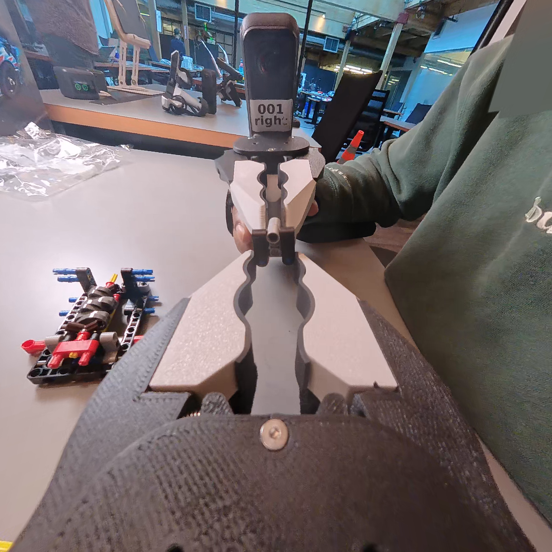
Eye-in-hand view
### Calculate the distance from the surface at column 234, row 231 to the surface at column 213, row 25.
6.873 metres

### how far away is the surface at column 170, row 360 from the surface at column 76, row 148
0.540 metres

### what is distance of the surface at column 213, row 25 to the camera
4.700 metres

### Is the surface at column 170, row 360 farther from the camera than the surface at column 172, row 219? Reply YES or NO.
NO

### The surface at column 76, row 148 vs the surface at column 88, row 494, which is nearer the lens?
The surface at column 88, row 494

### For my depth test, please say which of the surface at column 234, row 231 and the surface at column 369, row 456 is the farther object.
The surface at column 234, row 231

